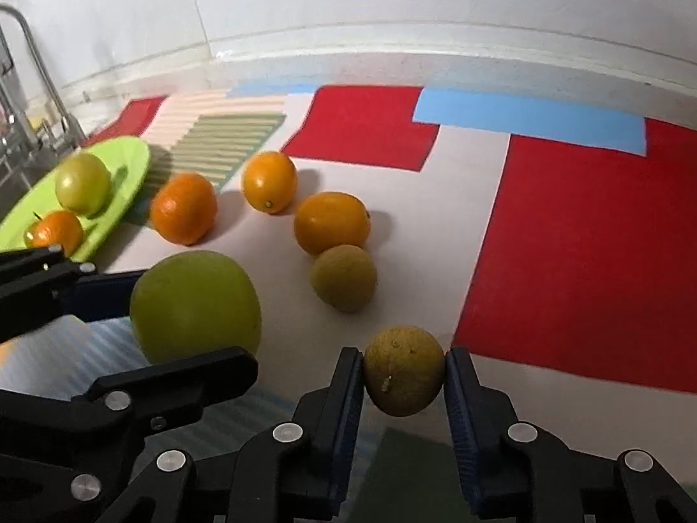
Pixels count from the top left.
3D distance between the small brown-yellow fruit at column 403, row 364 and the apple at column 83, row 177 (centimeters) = 27.1
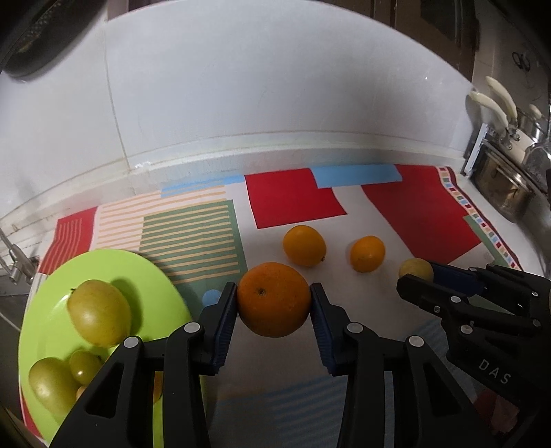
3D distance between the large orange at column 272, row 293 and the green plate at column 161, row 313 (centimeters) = 8.8
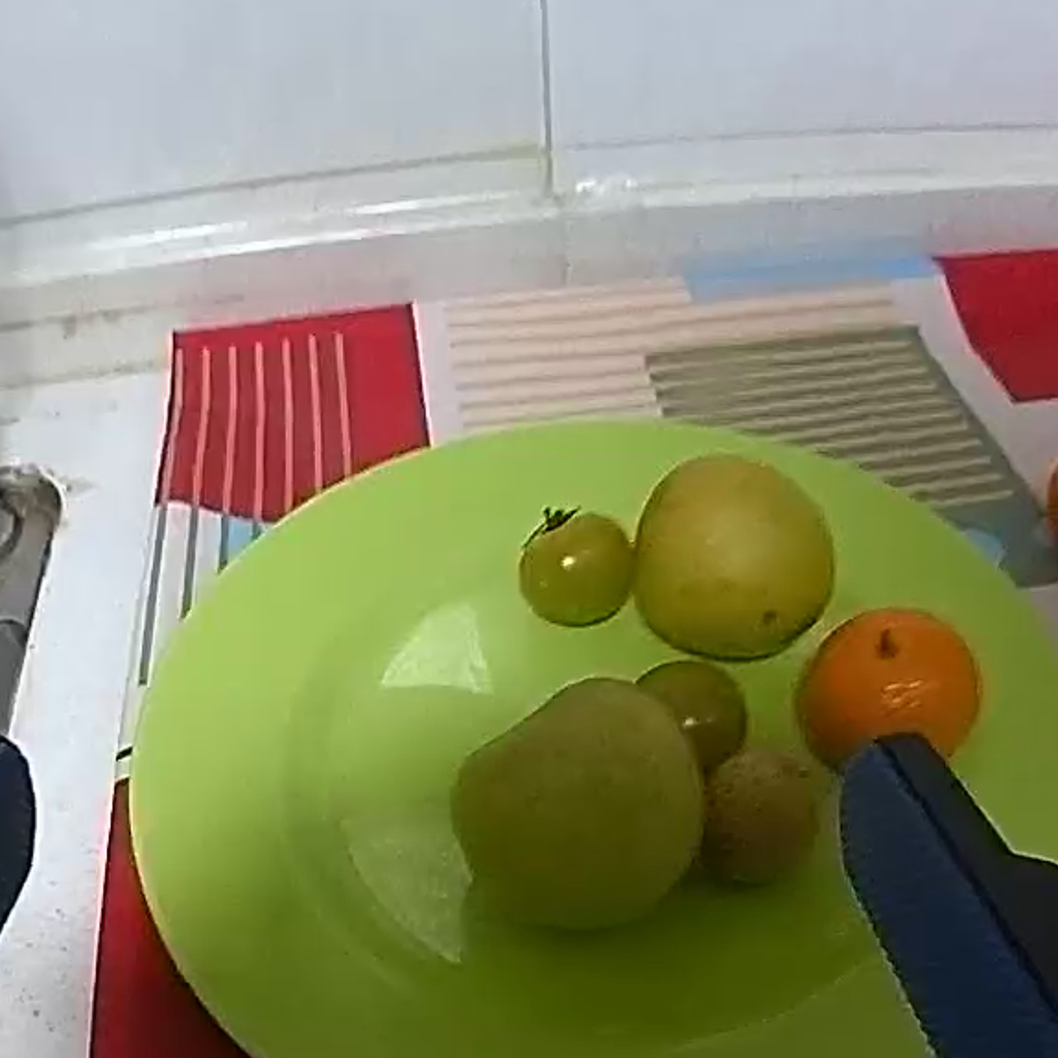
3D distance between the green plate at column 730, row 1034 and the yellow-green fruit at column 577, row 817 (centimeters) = 5.4
